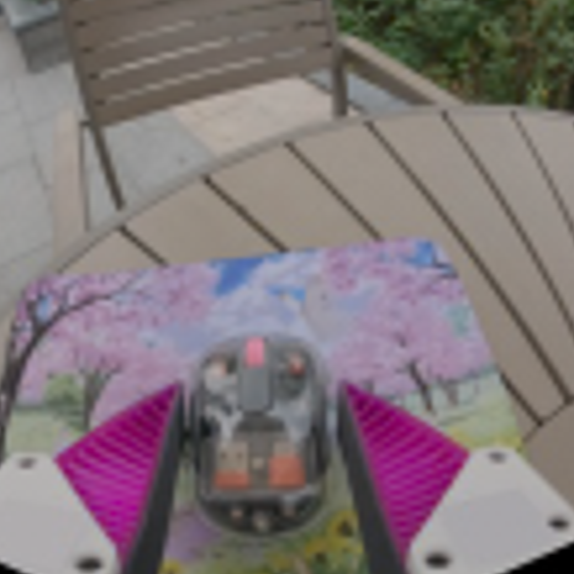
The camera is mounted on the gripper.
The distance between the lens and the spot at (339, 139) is 14 in.
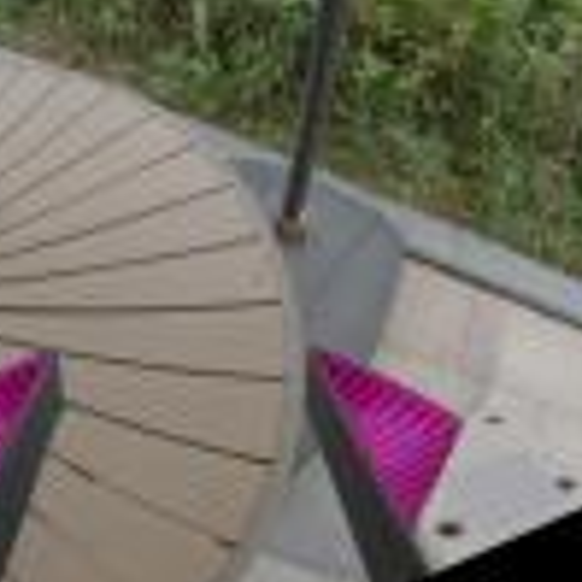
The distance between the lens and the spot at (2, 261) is 17 in.
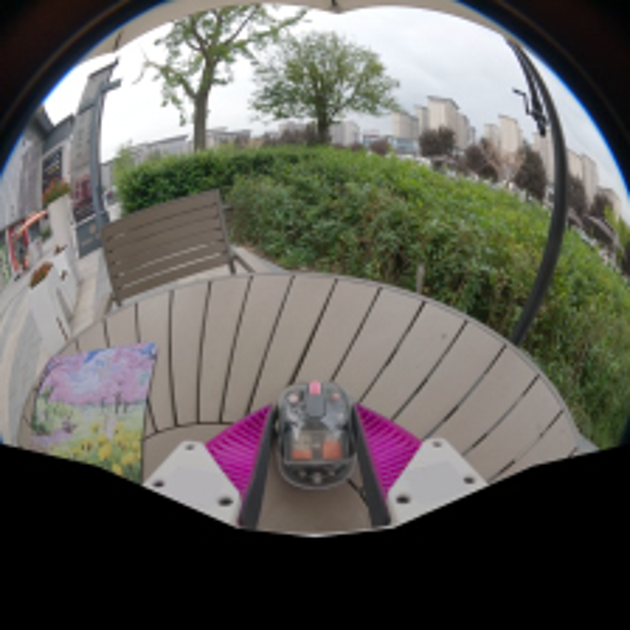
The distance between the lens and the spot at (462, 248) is 48 in.
